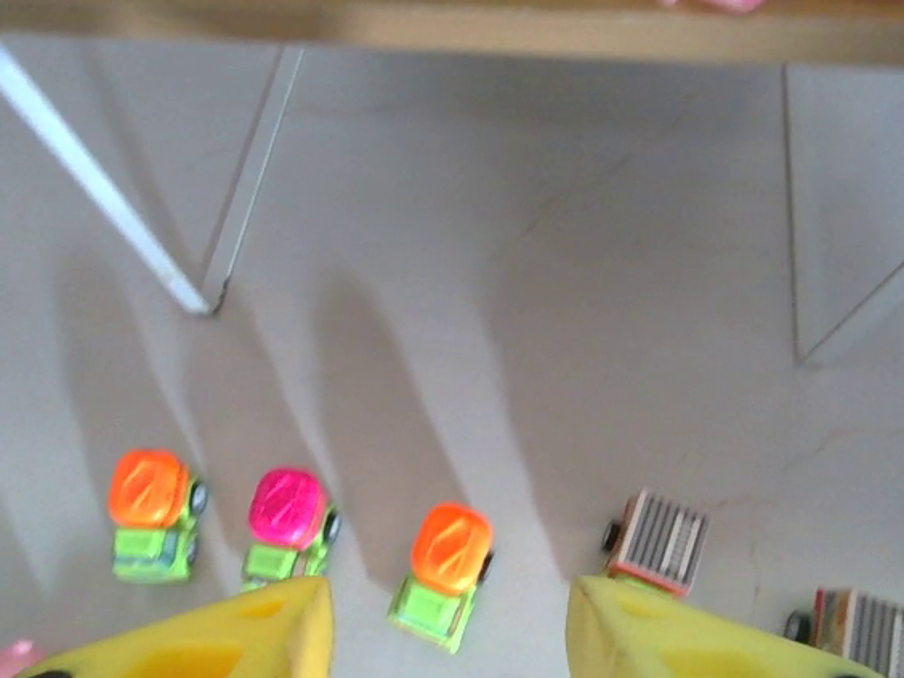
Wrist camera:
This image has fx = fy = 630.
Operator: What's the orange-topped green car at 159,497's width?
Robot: Around 3.4 cm across.
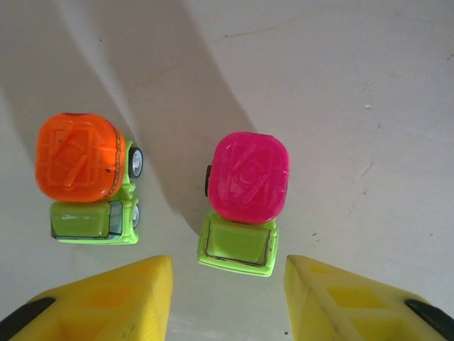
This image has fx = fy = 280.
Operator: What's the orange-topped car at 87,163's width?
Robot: Around 3.1 cm across.
